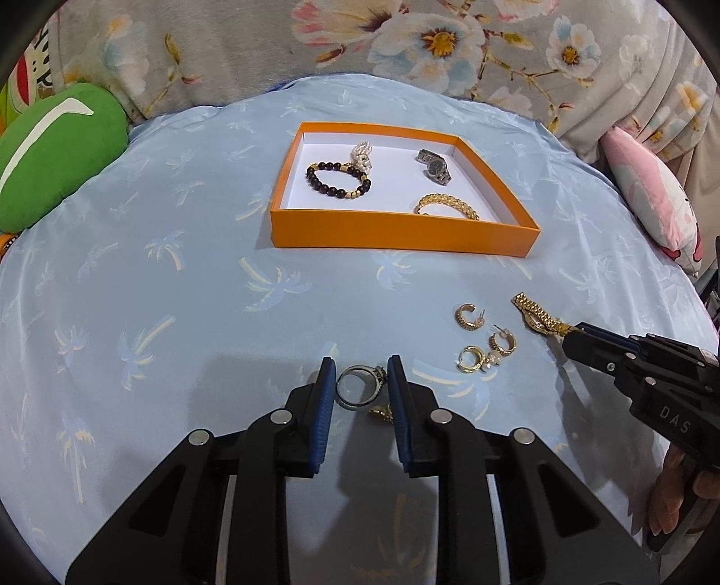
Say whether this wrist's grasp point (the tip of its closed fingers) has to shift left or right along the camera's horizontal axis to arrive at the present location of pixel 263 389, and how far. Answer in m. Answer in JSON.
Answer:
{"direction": "left", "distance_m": 0.046}

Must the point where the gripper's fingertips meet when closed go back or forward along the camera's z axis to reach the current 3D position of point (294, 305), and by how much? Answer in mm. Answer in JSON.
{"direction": "forward", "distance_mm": 25}

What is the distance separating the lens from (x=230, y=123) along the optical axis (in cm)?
32.1

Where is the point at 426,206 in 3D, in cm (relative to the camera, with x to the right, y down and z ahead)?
(6.1, -7.8, 23.8)

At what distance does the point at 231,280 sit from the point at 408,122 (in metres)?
0.348

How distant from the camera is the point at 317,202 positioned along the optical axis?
0.225m

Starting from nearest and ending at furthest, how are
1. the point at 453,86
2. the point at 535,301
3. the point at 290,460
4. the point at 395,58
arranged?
the point at 290,460 → the point at 535,301 → the point at 395,58 → the point at 453,86

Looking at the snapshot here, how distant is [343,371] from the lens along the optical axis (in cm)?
13.1

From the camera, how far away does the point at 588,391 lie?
130 millimetres

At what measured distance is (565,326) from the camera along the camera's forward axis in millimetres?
147

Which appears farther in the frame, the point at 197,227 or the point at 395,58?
the point at 395,58

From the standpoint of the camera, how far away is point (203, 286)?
0.156 meters

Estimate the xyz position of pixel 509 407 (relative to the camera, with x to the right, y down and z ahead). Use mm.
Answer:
(81, 62, 125)

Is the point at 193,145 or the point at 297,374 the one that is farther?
the point at 193,145

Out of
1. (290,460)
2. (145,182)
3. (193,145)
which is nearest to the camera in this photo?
(290,460)

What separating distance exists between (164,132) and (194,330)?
0.373 m

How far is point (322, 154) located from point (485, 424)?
0.301 m

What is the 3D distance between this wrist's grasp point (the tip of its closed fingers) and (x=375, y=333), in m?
0.024

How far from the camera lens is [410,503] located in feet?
0.303

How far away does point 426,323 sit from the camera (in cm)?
15.6

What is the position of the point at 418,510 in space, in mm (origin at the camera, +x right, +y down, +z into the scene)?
(25, 94, 90)

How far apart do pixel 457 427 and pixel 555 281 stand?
0.192 meters

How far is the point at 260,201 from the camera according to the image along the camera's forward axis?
220 millimetres

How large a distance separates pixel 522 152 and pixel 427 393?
17.63 inches

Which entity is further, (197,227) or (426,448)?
(197,227)

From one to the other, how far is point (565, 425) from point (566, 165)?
1.887 ft

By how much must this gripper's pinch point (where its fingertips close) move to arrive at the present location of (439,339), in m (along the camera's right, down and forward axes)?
(0.045, -0.008, 0.019)
